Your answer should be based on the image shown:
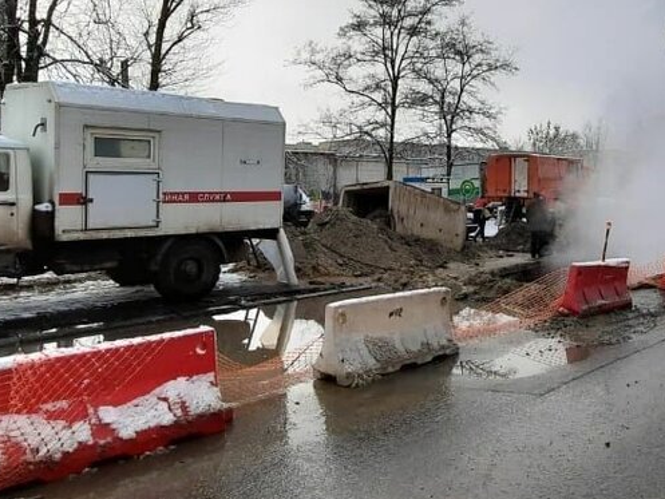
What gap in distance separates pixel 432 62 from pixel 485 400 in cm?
3069

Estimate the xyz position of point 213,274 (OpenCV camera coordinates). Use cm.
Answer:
(-174, 35, 1187)

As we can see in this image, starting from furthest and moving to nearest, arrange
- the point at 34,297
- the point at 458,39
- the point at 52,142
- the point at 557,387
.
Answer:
the point at 458,39
the point at 34,297
the point at 52,142
the point at 557,387

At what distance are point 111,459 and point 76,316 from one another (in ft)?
19.5

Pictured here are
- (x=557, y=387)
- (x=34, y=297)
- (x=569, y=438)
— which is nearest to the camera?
(x=569, y=438)

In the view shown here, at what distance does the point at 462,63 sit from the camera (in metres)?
35.4

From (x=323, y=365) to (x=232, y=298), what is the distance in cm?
555

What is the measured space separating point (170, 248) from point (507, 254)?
31.2 feet

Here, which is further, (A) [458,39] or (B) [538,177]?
(A) [458,39]

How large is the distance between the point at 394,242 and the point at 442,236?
5.07ft

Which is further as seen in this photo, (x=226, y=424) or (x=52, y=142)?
(x=52, y=142)

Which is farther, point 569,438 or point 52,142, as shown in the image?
point 52,142

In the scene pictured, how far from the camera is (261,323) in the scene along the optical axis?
10252 mm

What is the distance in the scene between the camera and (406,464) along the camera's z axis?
4.82m

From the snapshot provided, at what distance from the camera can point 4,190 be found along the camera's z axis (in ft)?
32.8

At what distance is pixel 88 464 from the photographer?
16.6ft

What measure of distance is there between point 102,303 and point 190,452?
6.98 meters

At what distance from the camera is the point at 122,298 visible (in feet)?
39.8

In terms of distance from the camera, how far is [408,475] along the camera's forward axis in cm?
465

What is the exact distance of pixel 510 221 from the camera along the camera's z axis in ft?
70.8

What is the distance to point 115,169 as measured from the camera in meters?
10.6

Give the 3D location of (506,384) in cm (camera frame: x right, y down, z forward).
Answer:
(161, 122, 656)

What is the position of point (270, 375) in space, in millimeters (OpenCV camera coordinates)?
(-519, 1169, 7240)
